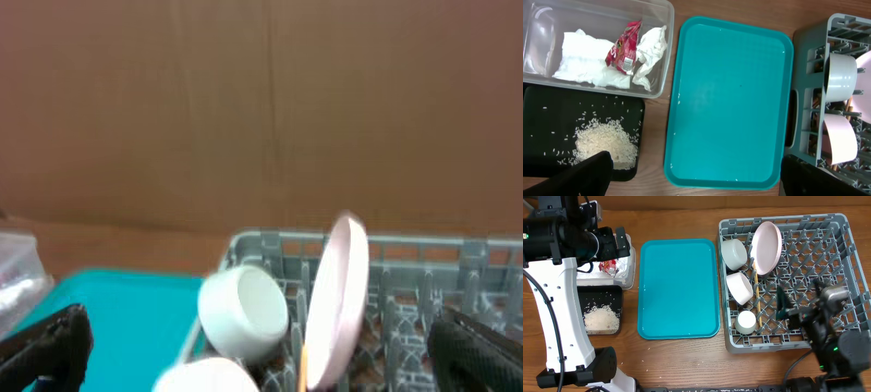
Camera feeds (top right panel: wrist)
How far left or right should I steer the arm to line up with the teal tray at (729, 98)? Roughly 8.2cm to the right.
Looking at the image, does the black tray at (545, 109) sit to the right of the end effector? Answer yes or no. No.
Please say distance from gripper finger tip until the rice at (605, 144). Approximately 37.3cm.
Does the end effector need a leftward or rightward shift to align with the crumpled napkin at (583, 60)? Pretty sure it's left.
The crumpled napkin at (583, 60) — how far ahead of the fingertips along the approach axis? Approximately 30.4cm.
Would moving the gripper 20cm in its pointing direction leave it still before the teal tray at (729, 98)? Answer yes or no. Yes.
